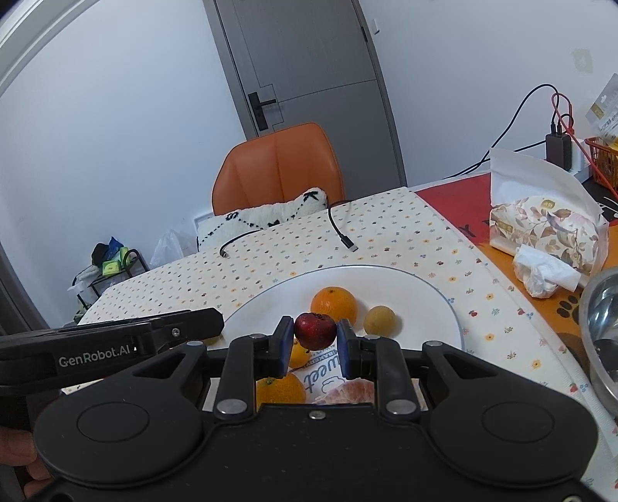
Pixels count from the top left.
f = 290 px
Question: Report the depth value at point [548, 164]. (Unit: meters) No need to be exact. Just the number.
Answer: 0.19

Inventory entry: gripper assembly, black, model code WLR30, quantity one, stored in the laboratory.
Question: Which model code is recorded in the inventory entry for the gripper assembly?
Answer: The recorded model code is WLR30.

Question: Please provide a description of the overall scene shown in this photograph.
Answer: A black gripper holds a small, dark red, round object above a white plate on a table with a patterned cloth. Several other items, including orange and yellowish round ones, rest on the plate. An orange-brown chair, a grey door and pale walls are visible in the background.

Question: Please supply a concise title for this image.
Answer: Robotic Gripper Holding a Round Red Object

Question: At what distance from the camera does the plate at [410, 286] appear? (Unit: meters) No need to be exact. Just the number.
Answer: 0.24

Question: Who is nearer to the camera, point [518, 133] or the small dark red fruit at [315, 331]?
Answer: small dark red fruit at [315, 331]

